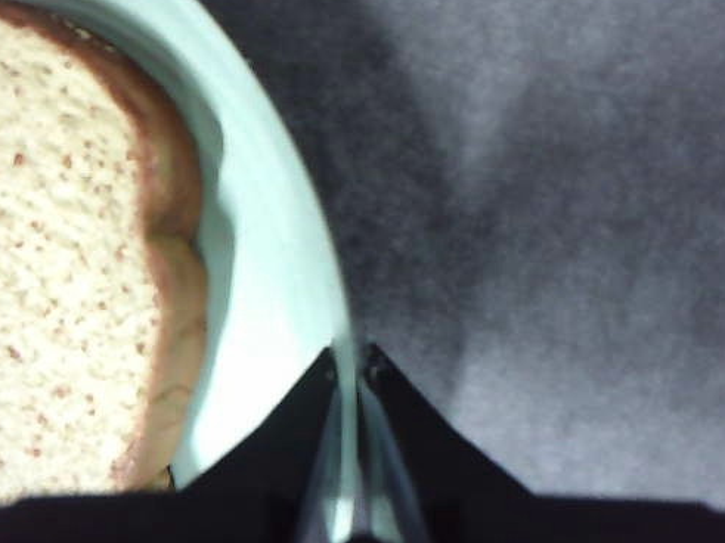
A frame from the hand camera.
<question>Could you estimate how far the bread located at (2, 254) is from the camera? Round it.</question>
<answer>It's 0.15 meters away.</answer>
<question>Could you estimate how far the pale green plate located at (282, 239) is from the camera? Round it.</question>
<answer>It's 0.14 meters away.</answer>
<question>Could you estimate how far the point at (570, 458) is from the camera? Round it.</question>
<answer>It's 0.14 meters away.</answer>
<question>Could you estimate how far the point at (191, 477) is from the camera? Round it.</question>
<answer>It's 0.17 meters away.</answer>
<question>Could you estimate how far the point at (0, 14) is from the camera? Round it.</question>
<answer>It's 0.13 meters away.</answer>
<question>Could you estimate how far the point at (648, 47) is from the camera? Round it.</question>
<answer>It's 0.11 meters away.</answer>
